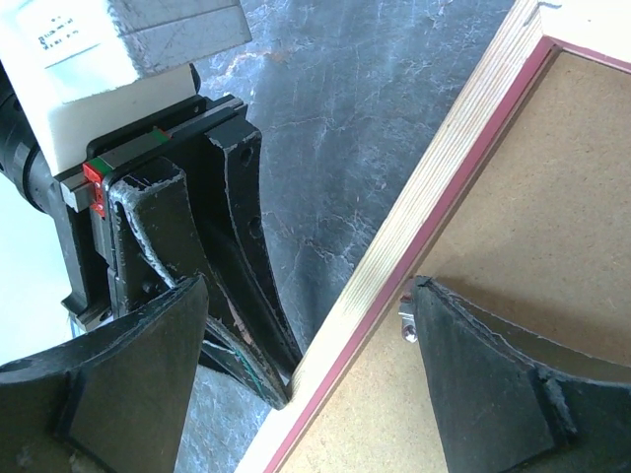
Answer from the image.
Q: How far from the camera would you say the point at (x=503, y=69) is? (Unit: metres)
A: approx. 0.127m
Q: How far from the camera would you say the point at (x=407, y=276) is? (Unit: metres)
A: approx. 0.157m
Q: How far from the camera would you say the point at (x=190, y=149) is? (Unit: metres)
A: approx. 0.149m
